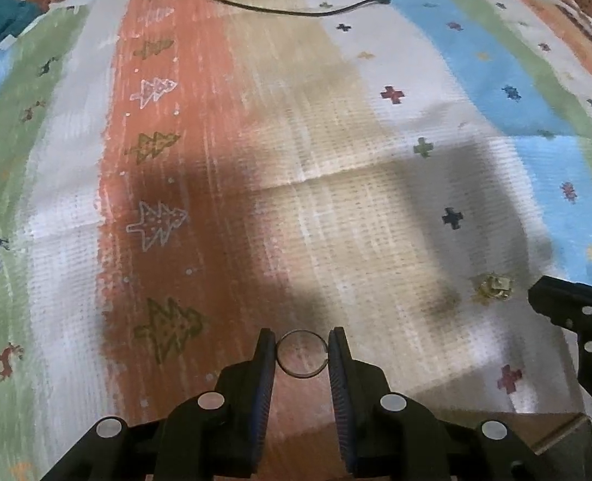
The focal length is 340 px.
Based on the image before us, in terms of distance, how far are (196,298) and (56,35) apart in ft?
1.369

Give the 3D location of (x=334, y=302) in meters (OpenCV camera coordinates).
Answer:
(0.022, 0.035, 0.186)

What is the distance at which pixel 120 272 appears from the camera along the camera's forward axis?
7.25 inches

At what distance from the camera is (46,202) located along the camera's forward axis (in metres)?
0.199

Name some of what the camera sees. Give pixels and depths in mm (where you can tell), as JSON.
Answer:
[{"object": "thin metal ring", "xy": [301, 355]}, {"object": "open brown box", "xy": [539, 434]}, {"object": "striped mat", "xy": [349, 204], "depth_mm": 210}, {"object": "black cable", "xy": [305, 14]}]

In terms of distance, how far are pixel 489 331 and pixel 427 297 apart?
49 millimetres

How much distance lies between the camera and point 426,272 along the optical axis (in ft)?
0.637

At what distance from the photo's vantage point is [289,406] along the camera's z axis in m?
0.160

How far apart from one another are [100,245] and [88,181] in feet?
0.182

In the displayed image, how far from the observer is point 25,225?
19.1 cm

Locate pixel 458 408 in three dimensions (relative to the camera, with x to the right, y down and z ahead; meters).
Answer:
(0.096, 0.098, 0.162)

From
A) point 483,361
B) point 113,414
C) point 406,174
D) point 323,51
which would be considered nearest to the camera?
point 113,414

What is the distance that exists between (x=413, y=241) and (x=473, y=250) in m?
0.044

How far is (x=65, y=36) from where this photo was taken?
291 millimetres

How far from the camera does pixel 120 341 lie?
0.167 metres

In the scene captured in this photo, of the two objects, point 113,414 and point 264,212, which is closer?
point 113,414

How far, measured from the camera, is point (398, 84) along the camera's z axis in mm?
255

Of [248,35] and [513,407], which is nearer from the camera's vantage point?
[513,407]
